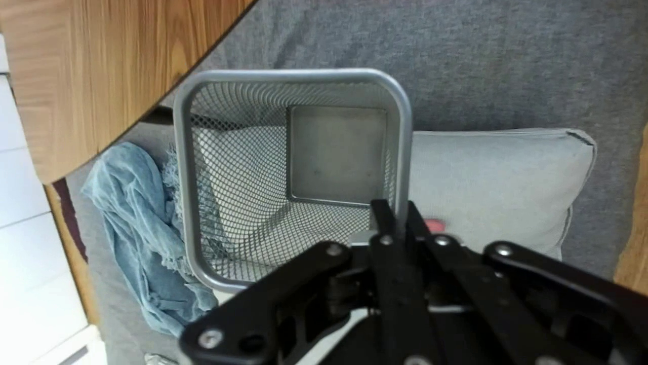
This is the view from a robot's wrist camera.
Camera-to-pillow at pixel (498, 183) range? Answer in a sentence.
It's about 57.7 cm away.
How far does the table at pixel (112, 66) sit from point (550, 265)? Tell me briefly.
Roughly 52.0 cm.
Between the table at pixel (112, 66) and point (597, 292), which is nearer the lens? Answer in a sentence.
It looks like point (597, 292) is nearer.
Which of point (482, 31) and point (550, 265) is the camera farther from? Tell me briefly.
Point (482, 31), I'd say.
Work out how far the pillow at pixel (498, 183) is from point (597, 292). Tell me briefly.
Approximately 51.8 cm.
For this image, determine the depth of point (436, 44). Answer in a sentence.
It's about 71.9 cm away.
